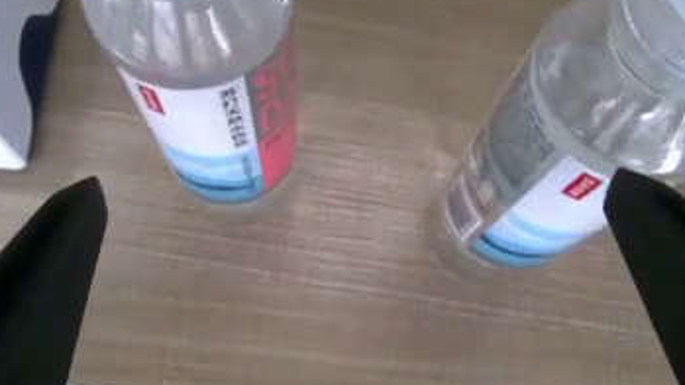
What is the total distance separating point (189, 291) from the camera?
0.994 feet

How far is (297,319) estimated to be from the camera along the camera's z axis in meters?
0.303

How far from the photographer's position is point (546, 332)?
309 mm

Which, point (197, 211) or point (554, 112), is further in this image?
point (197, 211)

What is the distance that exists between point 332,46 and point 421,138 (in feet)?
0.226

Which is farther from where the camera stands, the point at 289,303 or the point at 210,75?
the point at 289,303

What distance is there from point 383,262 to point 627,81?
181mm

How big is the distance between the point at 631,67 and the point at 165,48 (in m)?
0.107

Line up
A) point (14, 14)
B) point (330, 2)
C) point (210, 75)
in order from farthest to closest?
point (330, 2) > point (14, 14) > point (210, 75)

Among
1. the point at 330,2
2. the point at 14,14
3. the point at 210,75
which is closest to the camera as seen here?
the point at 210,75

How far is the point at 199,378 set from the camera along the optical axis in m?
0.292

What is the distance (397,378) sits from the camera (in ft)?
0.979

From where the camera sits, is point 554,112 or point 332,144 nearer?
point 554,112

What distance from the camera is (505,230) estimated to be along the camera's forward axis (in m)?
0.235

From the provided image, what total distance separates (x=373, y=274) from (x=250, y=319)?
6.3cm

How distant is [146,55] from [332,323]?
17.9 cm

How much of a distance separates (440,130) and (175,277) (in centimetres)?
15.3

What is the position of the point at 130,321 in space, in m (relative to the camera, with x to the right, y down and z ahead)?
(-0.101, 0.061, 0.297)

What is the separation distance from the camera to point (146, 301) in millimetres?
300

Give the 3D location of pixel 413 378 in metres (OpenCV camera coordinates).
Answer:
(0.033, 0.087, 0.299)

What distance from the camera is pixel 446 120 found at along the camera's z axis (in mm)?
339

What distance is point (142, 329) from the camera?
0.297 meters

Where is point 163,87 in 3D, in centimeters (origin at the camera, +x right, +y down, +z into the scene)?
(-4.7, -2.7, 16.8)
